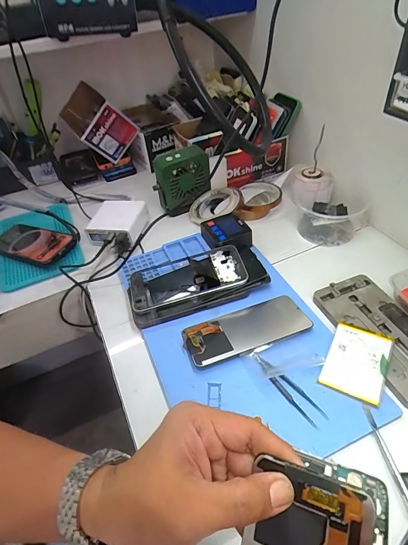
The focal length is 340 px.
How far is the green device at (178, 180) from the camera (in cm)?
63.8
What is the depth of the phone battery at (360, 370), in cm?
39.1
